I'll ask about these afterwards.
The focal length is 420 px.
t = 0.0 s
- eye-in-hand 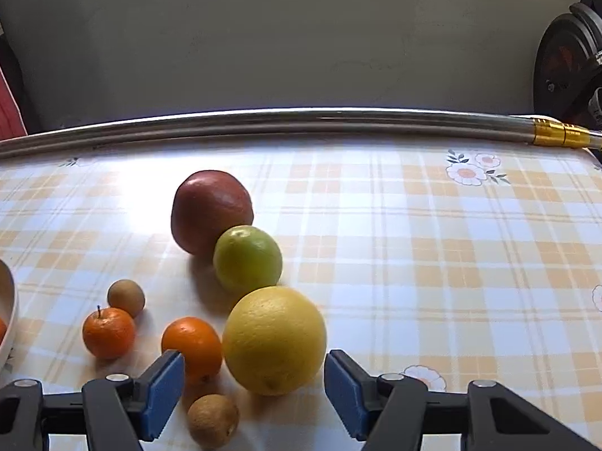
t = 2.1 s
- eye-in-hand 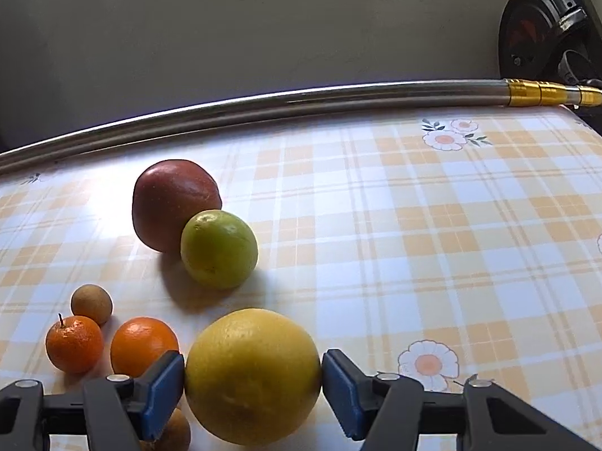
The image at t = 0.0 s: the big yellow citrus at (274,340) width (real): 5.5 cm
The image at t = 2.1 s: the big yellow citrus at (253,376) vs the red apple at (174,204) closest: The big yellow citrus
